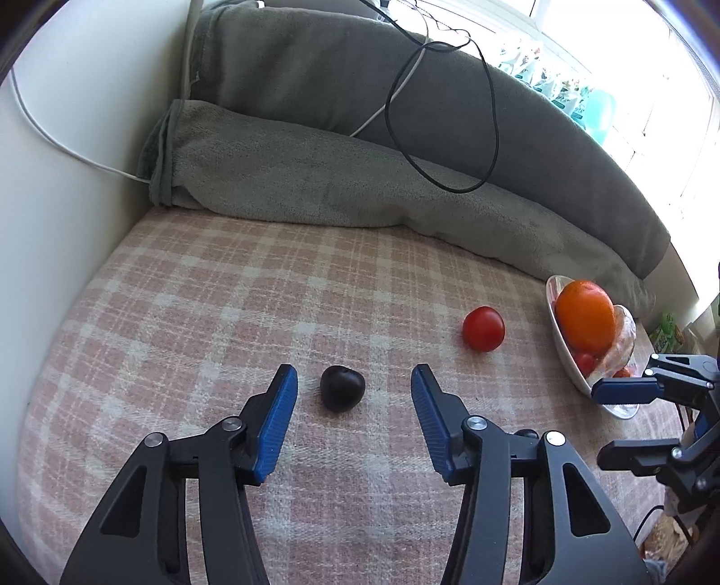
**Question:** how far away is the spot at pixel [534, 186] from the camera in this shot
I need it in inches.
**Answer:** 10.3 inches

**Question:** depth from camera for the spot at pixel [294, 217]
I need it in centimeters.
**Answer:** 23.2 centimeters

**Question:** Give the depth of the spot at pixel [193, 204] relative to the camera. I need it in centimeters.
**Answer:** 21.1 centimeters

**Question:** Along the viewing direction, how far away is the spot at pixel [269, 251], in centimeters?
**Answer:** 20.6 centimeters

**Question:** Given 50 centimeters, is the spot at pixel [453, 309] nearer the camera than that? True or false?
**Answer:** true

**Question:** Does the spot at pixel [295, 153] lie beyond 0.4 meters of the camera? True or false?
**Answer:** false

